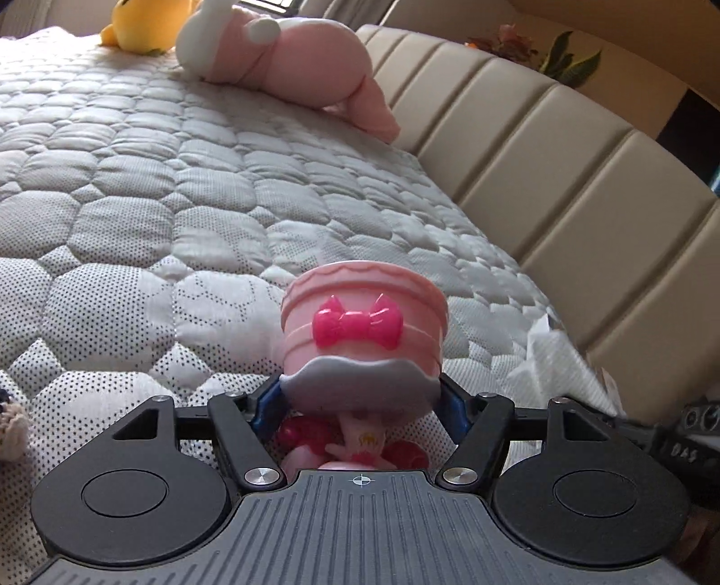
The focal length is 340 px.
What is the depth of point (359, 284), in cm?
11.6
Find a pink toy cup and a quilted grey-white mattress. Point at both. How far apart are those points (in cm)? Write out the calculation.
Pink toy cup: pixel (363, 327), depth: about 10.5 cm
Quilted grey-white mattress: pixel (163, 206), depth: about 18.9 cm
Offset across the image: about 14.9 cm
Depth offset = 18.9 - 10.5 = 8.4 cm
Total distance = sqrt(offset across the image^2 + depth offset^2) = sqrt(14.9^2 + 8.4^2) = 17.1 cm
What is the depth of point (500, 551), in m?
0.04
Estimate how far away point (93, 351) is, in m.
0.10
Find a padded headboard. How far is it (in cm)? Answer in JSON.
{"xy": [606, 220], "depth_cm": 38.1}
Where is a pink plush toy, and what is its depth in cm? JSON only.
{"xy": [316, 64], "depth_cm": 49.4}
